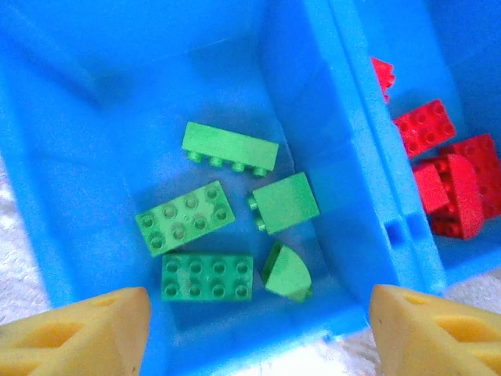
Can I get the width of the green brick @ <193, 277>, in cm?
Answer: 3.2 centimeters or so.
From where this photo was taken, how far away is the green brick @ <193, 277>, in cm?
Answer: Approximately 21.4 centimeters.
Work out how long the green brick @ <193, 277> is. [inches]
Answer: Around 2.5 inches, longest side.
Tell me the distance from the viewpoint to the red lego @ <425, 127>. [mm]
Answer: About 233 millimeters.
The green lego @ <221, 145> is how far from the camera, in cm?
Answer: Estimated at 20.7 centimeters.
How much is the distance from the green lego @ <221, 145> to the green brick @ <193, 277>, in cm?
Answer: Just about 9.4 centimeters.
